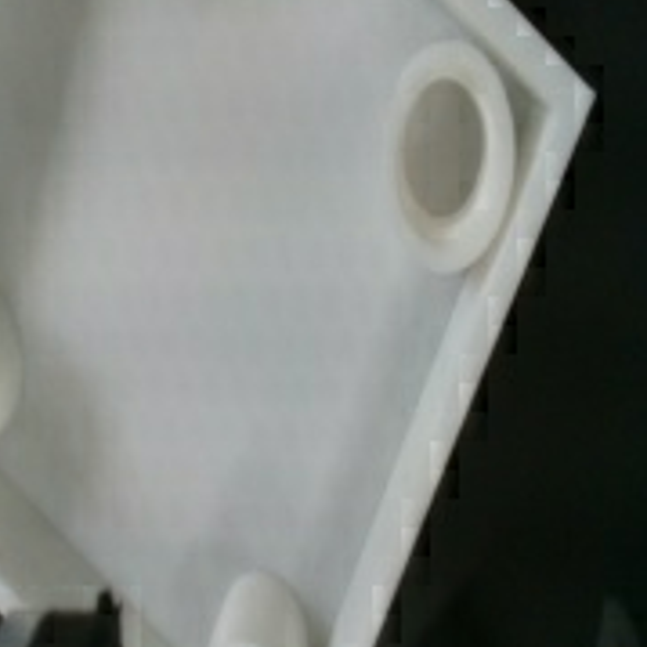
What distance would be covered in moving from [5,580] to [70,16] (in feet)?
0.36

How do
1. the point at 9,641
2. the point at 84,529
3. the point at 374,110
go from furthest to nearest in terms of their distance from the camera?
1. the point at 84,529
2. the point at 374,110
3. the point at 9,641

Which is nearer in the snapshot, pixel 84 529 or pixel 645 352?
pixel 645 352

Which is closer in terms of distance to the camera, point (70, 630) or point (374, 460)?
point (70, 630)

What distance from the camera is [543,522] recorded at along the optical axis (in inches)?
7.40

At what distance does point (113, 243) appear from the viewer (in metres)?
0.19

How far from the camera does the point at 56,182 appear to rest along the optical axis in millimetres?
188

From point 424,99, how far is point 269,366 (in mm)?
69

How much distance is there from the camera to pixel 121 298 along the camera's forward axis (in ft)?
0.63

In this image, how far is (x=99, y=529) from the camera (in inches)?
8.02

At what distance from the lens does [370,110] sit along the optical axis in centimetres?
17.4

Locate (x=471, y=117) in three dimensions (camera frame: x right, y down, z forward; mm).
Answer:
(44, -35, 172)

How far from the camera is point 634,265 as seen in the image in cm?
17.4

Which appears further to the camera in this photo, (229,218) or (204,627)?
(204,627)

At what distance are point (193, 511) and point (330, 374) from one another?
57mm

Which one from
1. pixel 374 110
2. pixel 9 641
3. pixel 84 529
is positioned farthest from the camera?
pixel 84 529

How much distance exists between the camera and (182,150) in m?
0.18

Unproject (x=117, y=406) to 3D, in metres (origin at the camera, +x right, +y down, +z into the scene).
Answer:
(-0.071, 0.016, 0.197)

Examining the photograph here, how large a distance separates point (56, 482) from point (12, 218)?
5.4 cm

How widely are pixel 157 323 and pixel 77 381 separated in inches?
1.25

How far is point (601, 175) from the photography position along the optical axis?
0.561 ft

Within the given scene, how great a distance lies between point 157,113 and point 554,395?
0.444 feet

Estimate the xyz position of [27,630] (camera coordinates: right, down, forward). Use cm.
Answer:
(-4.0, 2.3, 7.6)
